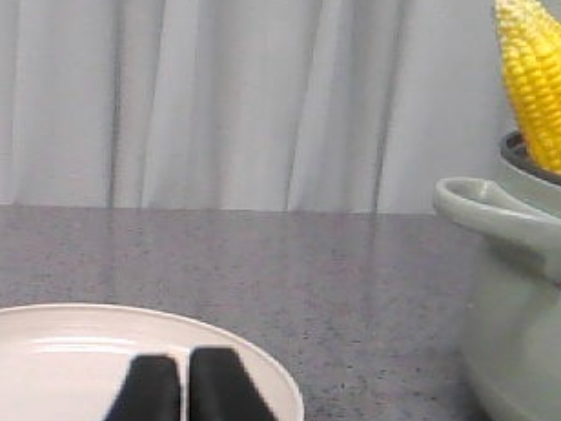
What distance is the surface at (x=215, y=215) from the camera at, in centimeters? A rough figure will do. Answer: About 79 centimeters.
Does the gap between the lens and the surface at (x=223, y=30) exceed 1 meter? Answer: No
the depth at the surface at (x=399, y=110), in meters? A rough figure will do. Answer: 0.83 meters, roughly.
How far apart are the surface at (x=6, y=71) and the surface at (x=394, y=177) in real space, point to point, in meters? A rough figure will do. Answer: Approximately 0.36 meters.
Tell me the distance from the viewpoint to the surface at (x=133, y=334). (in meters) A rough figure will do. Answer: It's roughly 0.48 meters from the lens.
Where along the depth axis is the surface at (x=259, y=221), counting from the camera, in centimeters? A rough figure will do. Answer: The surface at (x=259, y=221) sits about 79 centimeters away.
